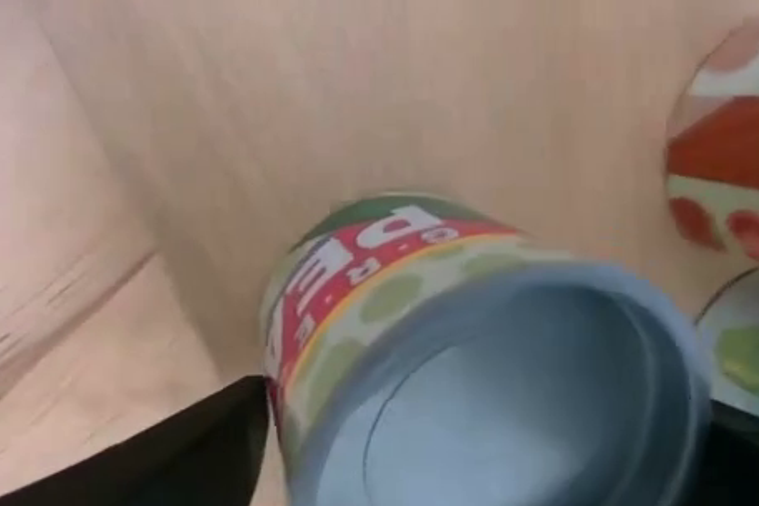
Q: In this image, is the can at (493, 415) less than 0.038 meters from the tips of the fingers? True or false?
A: true
